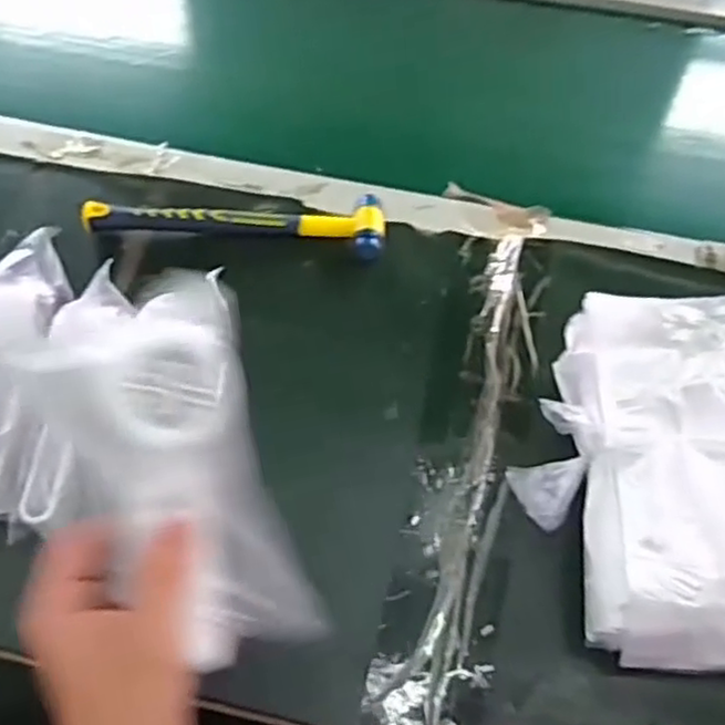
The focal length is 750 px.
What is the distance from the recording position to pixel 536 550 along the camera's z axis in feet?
1.606

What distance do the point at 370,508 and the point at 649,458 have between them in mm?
205

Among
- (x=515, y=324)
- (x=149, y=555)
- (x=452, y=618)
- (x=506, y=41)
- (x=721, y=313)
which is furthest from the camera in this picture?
(x=506, y=41)

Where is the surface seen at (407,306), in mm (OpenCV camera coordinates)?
(36, -42, 602)

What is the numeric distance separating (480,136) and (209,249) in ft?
1.806

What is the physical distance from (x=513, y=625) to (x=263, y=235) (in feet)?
1.164

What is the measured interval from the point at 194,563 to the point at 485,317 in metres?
0.336

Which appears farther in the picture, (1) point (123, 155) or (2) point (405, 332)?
(1) point (123, 155)

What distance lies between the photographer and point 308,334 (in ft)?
1.893

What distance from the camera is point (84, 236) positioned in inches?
25.04

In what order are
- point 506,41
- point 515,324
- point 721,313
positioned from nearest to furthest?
point 721,313 → point 515,324 → point 506,41

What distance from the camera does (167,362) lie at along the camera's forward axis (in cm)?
32.4

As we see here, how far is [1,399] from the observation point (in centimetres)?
48.2

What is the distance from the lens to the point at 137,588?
1.073 ft

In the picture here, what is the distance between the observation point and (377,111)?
3.465 ft

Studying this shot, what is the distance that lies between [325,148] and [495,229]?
47.0cm

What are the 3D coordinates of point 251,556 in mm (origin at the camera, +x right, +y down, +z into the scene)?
(-54, 94, 354)

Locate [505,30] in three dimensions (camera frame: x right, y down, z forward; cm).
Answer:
(17.6, -40.5, 97.9)

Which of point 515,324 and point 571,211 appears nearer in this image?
point 515,324

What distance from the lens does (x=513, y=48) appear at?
3.225ft

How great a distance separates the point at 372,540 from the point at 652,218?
602mm

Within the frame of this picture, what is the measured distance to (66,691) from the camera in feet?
1.029

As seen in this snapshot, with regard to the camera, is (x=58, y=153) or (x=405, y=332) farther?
(x=58, y=153)
